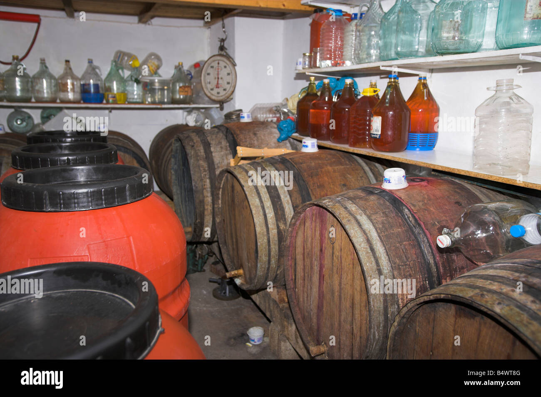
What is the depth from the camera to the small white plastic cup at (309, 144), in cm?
254.9
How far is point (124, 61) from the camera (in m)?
4.98
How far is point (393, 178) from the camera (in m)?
1.77
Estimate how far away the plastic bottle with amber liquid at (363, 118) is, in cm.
241.0
